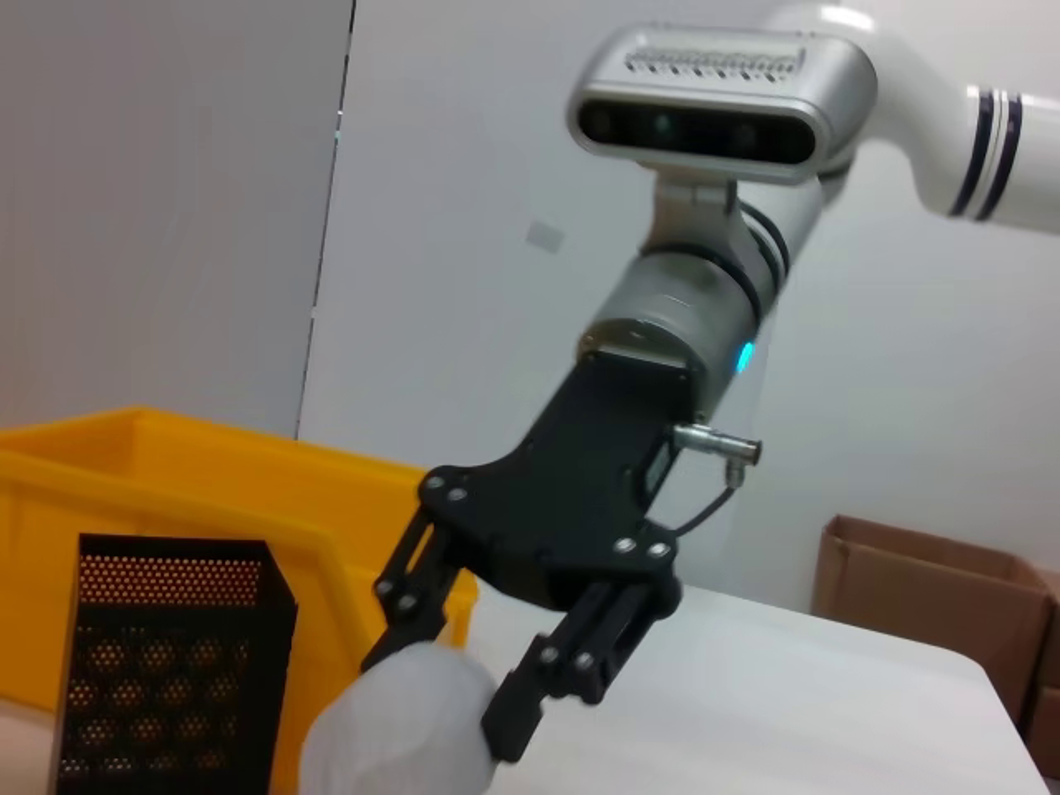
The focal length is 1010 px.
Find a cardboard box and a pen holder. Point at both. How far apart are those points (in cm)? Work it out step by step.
Cardboard box: at (928, 582), depth ~ 244.0 cm
Pen holder: at (166, 661), depth ~ 34.3 cm
Gap in the image plane ~ 115.3 cm
Depth gap = 244.0 - 34.3 = 209.7 cm
Total distance = sqrt(gap in the image plane**2 + depth gap**2) = sqrt(115.3**2 + 209.7**2) = 239.3 cm
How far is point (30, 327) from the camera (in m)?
0.577
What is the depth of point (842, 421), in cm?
273.1
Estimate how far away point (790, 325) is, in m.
2.726
